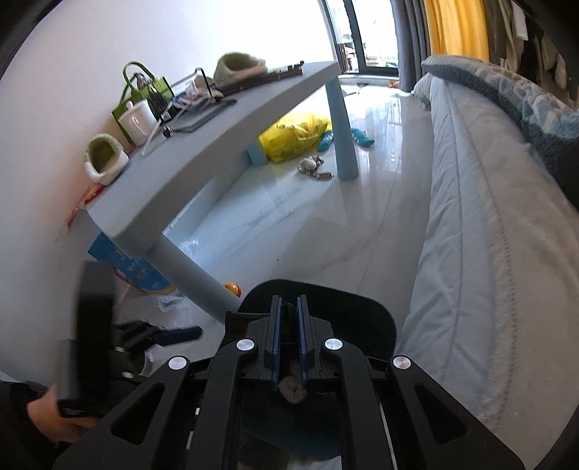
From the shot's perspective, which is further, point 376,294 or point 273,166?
point 273,166

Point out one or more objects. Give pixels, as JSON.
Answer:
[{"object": "bed", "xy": [488, 235]}]

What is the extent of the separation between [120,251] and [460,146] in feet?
2.764

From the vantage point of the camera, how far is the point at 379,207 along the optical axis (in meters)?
0.699

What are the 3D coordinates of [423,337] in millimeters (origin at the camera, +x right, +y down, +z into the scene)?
(129, 90, 173)

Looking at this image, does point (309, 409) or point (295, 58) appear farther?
point (295, 58)

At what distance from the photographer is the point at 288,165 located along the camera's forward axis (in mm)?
973

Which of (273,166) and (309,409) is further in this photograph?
(273,166)

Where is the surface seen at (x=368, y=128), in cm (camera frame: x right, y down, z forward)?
(42.2, -61.9, 101.7)

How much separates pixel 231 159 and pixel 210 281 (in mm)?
208

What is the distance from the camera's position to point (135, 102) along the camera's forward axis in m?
0.417

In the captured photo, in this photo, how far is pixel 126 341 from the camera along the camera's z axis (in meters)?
0.157

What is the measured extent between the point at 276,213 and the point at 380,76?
5.784 feet

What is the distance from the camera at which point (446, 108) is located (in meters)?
0.378

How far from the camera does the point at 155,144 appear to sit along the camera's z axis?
14.88 inches

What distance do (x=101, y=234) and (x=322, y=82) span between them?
2.401ft

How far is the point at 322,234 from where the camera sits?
70.0 centimetres

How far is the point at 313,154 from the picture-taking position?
96.8 cm
